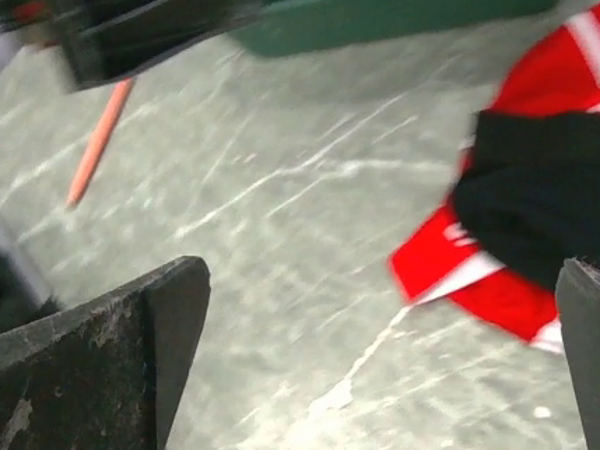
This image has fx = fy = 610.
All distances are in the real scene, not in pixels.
Please estimate how far pixel (x=451, y=64) lies from pixel (x=106, y=210). 33.6 cm
Please estimate how far pixel (x=23, y=366) lies from pixel (x=249, y=119). 46.7 cm
Please estimate how far pixel (x=225, y=143) lies from pixel (x=481, y=338). 27.8 cm
How far is pixel (x=249, y=119) from where the picture was taken? 54.5 cm
What's the distance from my viewpoint to pixel (x=141, y=296)? 12.4 cm
For this image, is pixel (x=23, y=366) less than 5 cm away from the camera? Answer yes or no. No
